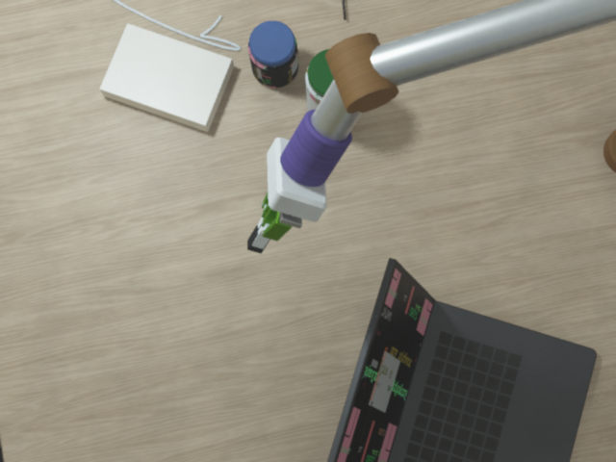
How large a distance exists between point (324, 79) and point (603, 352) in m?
0.52

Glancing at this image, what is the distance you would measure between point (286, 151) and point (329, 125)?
0.212ft

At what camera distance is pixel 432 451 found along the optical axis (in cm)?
132.2

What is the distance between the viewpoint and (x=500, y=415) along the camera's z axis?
1.33 meters

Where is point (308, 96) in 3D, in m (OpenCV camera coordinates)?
(0.001, -0.178, 1.350)

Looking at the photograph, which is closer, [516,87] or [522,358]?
[522,358]

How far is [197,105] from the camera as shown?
55.35 inches

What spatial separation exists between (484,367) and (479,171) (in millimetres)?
271

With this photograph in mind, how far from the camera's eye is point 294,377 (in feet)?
4.45

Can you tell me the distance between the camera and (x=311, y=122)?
100.4 centimetres

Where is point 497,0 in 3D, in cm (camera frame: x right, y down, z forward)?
(27.2, -33.2, 146.3)

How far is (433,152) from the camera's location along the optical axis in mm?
1418

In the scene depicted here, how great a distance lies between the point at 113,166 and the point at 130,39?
0.18 metres

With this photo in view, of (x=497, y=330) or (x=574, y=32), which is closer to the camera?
(x=574, y=32)

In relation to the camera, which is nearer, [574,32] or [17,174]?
[574,32]

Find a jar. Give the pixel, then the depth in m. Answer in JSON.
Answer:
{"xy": [273, 54], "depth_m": 1.352}

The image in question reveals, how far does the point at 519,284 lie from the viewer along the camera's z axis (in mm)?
1378

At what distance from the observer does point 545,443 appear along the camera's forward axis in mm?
1323
